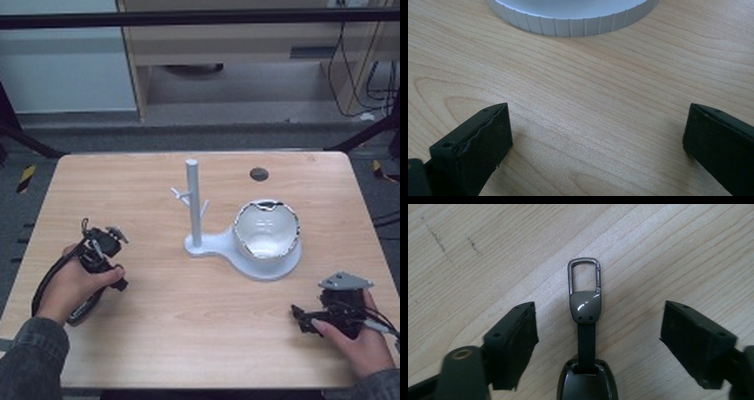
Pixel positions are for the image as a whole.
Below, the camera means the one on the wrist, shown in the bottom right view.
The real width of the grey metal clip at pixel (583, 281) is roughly 2 cm.
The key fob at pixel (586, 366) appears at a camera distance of 11 cm.
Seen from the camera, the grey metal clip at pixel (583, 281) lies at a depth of 12 cm.
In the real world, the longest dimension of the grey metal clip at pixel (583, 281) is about 4 cm.
